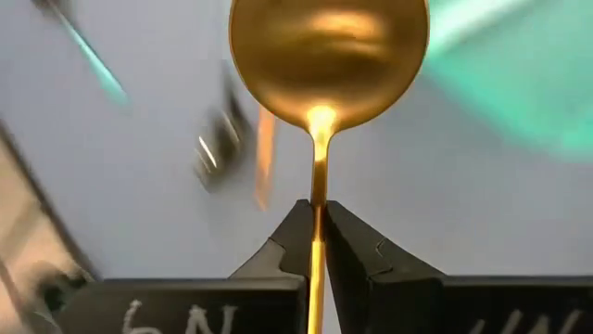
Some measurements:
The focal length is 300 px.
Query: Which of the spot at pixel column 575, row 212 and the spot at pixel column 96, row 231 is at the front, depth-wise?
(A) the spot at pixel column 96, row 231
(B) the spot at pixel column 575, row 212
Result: B
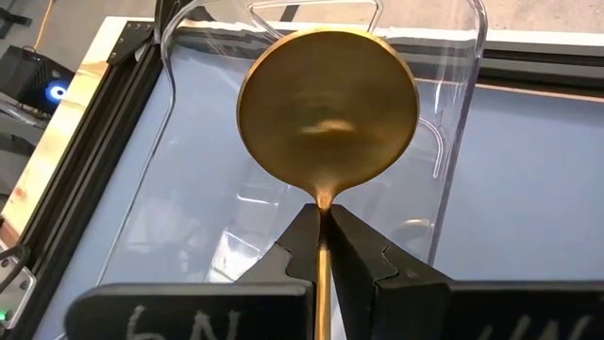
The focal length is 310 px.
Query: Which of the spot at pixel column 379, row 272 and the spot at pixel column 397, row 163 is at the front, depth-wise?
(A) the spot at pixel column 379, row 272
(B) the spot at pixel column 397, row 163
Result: A
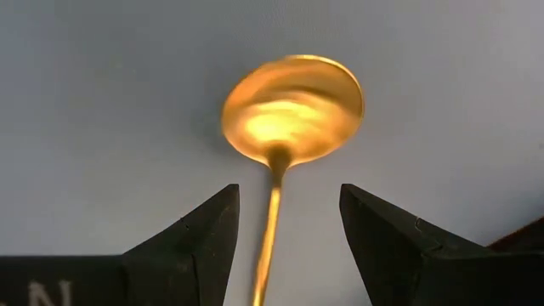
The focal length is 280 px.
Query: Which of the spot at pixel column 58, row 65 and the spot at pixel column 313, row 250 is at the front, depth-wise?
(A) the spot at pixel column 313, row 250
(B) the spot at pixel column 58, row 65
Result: B
